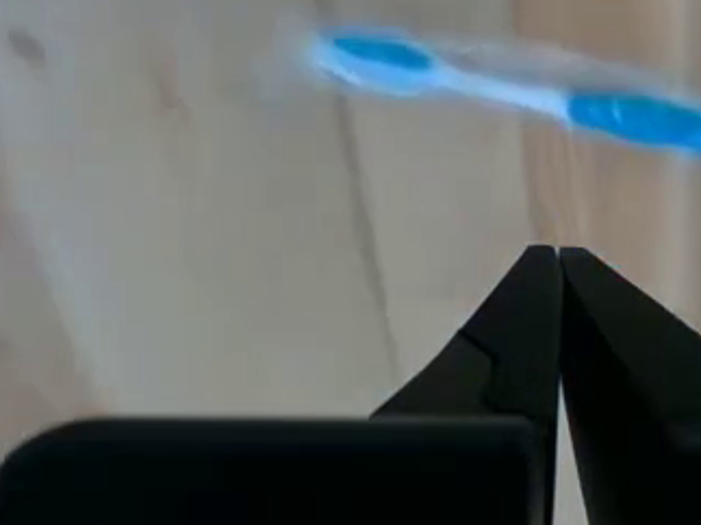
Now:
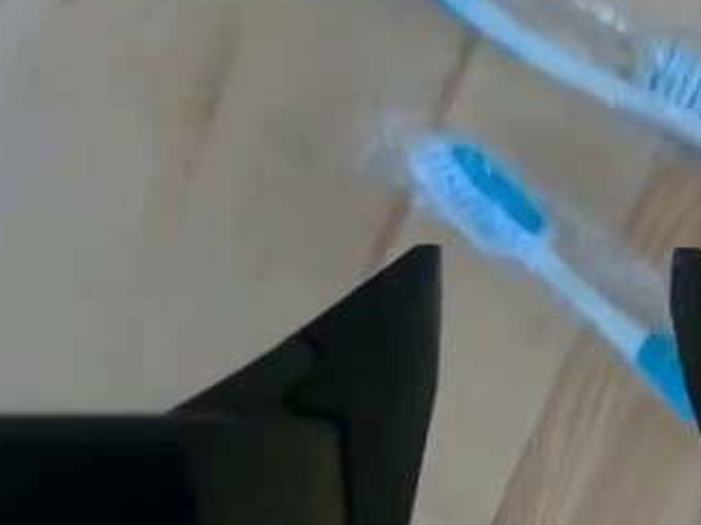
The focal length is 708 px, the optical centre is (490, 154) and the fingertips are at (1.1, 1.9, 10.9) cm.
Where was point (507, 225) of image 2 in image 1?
[410, 73]
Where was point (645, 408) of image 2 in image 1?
[604, 151]
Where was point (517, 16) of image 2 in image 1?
out of view
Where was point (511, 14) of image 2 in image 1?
out of view
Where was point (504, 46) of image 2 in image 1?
out of view
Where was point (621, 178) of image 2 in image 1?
out of view
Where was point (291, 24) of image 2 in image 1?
[181, 11]
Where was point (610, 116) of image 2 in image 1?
out of view
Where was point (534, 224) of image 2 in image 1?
[428, 64]
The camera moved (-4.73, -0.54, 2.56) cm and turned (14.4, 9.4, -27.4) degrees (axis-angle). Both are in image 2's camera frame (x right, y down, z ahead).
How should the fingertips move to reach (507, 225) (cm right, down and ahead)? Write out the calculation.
Same point in image 1: (410, 73)
Lens distortion: small
With the camera's turn undone = (410, 73) rotated by (-14.4, -9.4, 27.4) degrees = (299, 189)
Shift in x = 299 - 507 = -208 px
Pixels from centre = 299 - 490 = -191 px
Depth = (focal length * move right - pixels from centre * move ahead) / shift = (708 * (-4.73) - (-191) * 2.56) / (-208) = (-3348.84 - (-488.96)) / (-208) = -2859.88 / (-208) = 13.7 cm
Right of the camera = (x - centre x) * depth / focal length = (507 - 490) * 13.7 / 708 = 0.3 cm
Down from the camera = (y - centre y) * depth / focal length = (225 - 154) * 13.7 / 708 = 1.4 cm
Offset = (right, down, depth) - fingertips = (0.3, 1.4, 13.7) - (1.1, 1.9, 10.9) = (-0.8, -0.5, 2.8) cm
Between the fingers? no
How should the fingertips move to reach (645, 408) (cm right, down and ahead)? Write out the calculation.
Same point in image 1: (604, 151)
Lens distortion: small
With the camera's turn undone = (604, 151) rotated by (-14.4, -9.4, 27.4) degrees = (438, 352)
Shift in x = 438 - 645 = -207 px
Pixels from centre = 438 - 490 = -52 px
Depth = (focal length * move right - pixels from centre * move ahead) / shift = (708 * (-4.73) - (-52) * 2.56) / (-207) = (-3348.84 - (-133.12)) / (-207) = -3215.72 / (-207) = 15.5 cm
Right of the camera = (x - centre x) * depth / focal length = (645 - 490) * 15.5 / 708 = 3.4 cm
Down from the camera = (y - centre y) * depth / focal length = (408 - 154) * 15.5 / 708 = 5.6 cm
Offset = (right, down, depth) - fingertips = (3.4, 5.6, 15.5) - (1.1, 1.9, 10.9) = (2.3, 3.7, 4.6) cm
Between the fingers? no
